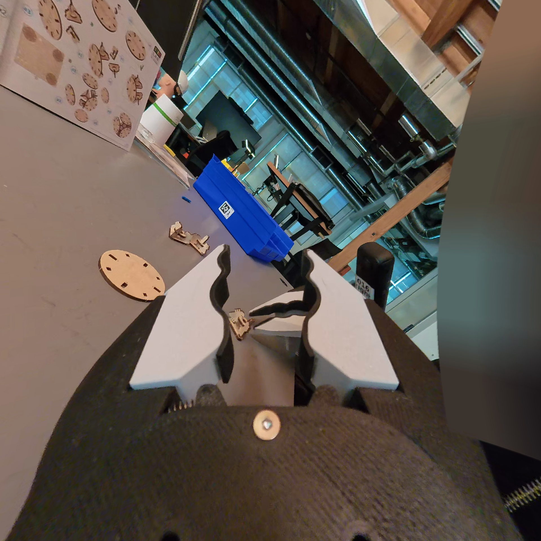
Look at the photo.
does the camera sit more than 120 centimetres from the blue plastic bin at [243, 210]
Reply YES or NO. NO
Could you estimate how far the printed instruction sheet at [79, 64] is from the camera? About 27.5 centimetres from the camera.
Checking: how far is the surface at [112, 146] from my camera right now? It's roughly 35.6 centimetres from the lens.
